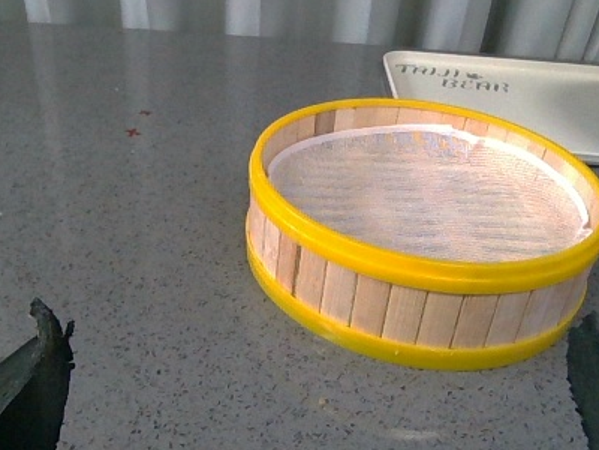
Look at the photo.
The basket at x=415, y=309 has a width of 18.4 centimeters.
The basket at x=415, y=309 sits 29.7 centimeters from the camera.
